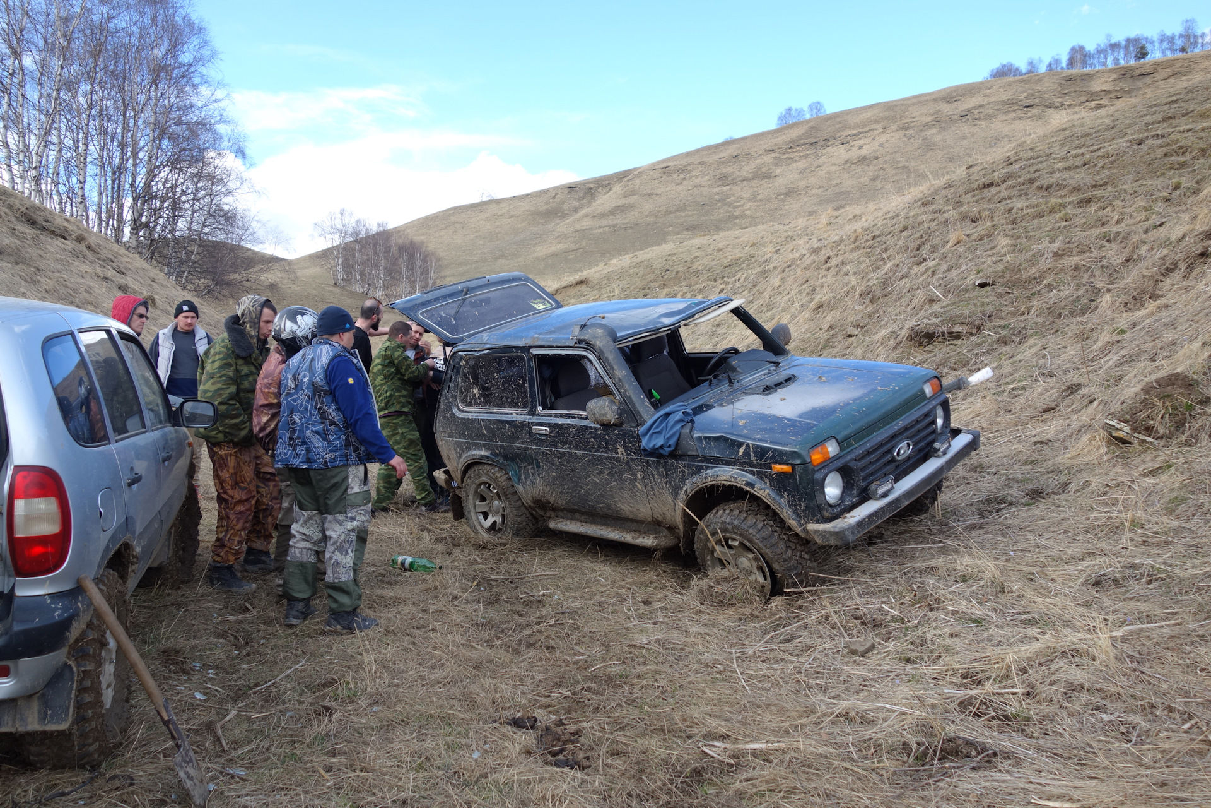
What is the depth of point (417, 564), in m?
5.645
